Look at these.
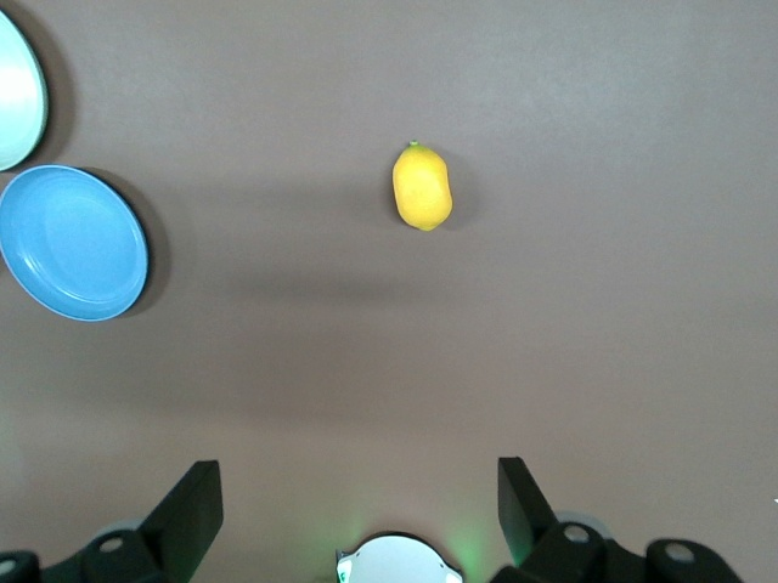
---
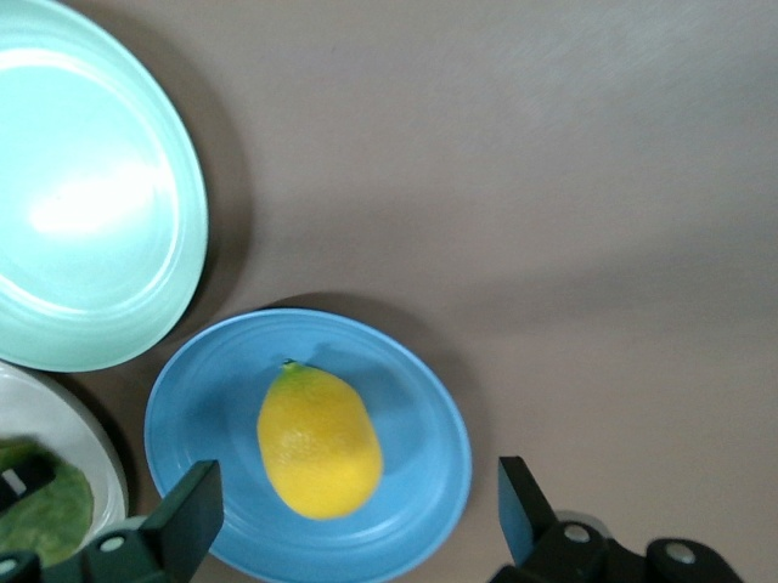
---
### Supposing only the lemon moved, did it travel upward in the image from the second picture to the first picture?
yes

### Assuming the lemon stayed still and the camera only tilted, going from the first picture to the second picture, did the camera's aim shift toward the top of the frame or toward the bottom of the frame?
toward the top of the frame

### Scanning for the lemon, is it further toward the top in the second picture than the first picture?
no

